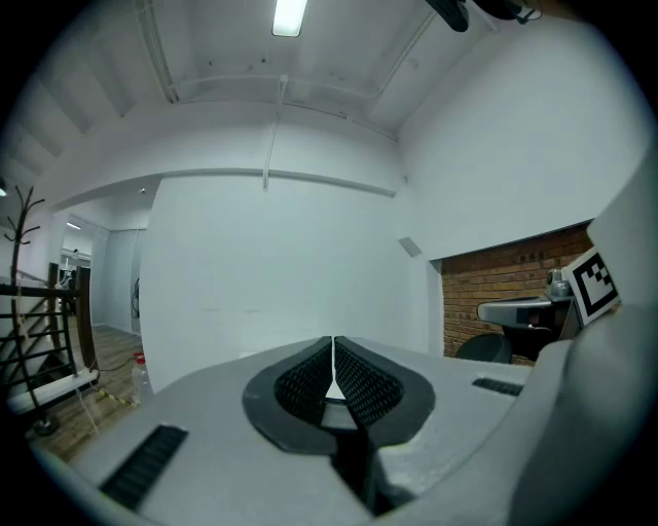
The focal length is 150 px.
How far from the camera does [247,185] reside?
1.115 m

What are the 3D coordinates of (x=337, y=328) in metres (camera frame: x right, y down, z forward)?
(0.061, 0.523, 1.148)

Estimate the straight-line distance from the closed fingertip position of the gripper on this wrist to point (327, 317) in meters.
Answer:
1.098

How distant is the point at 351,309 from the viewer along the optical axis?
3.937ft

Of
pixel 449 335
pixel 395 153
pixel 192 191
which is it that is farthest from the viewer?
pixel 395 153

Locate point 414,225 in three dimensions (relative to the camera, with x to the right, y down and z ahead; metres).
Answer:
(0.881, -0.369, 1.475)

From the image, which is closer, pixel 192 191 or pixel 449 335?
pixel 192 191

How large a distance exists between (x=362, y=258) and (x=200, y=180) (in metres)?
1.547

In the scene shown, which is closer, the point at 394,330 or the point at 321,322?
the point at 321,322

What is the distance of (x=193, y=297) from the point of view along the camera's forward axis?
89.9 centimetres

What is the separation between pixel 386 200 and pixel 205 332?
193.6 cm

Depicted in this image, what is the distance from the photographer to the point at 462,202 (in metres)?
0.960

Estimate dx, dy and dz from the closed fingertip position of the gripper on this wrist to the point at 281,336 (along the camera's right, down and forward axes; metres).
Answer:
(-0.358, 0.493, 0.920)

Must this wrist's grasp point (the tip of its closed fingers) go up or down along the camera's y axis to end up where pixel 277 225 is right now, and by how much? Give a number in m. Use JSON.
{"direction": "up", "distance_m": 0.326}

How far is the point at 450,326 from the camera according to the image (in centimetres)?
116.9

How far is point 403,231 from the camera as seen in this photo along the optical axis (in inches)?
57.31

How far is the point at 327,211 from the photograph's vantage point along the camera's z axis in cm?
127.0

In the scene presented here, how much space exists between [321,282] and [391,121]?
2.074 metres

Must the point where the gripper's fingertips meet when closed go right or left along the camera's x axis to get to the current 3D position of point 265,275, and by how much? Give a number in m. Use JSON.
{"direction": "left", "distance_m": 0.467}

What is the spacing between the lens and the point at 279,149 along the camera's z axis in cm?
119.4

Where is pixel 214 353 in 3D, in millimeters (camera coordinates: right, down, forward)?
(-839, 678, 877)

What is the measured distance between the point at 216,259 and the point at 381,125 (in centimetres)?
232.2

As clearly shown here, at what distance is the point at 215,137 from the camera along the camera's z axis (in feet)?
3.410

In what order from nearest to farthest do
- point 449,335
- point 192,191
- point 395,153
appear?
1. point 192,191
2. point 449,335
3. point 395,153

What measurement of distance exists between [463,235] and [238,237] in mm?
1707

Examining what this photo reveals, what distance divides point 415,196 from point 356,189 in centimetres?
64.7

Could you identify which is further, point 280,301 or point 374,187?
point 374,187
